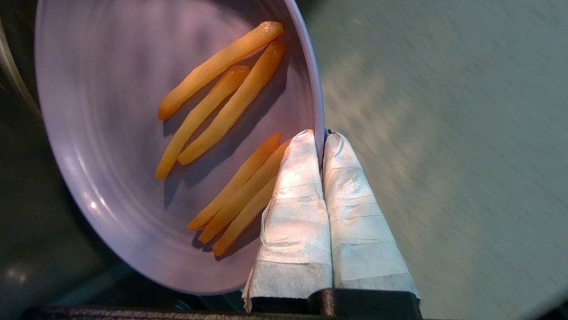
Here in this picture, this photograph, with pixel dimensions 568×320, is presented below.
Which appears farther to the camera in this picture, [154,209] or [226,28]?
[154,209]

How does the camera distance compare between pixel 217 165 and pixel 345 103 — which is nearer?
pixel 217 165

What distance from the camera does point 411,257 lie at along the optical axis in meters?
0.245

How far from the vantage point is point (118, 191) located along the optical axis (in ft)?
0.660

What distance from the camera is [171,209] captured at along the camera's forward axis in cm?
19.7

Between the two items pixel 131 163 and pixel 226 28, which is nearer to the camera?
pixel 226 28

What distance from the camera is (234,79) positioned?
15.8 cm

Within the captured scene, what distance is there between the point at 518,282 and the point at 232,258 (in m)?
0.206

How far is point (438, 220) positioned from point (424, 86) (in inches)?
3.94

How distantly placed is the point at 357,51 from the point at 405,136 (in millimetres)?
71

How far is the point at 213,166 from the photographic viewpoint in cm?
18.0

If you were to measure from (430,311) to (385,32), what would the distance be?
0.723ft

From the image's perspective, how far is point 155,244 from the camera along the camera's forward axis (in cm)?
19.1

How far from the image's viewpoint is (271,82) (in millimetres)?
150

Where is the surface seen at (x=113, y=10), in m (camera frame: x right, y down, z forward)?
(-0.097, -0.085, 0.175)

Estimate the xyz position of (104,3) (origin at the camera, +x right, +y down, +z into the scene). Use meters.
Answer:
(-0.101, -0.088, 0.173)

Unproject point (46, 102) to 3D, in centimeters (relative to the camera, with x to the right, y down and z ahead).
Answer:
(-14.5, -3.5, 18.8)

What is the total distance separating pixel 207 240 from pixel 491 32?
0.216m

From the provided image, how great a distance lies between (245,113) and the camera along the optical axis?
162mm

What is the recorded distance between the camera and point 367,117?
23.1 centimetres

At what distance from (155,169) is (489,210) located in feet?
0.755
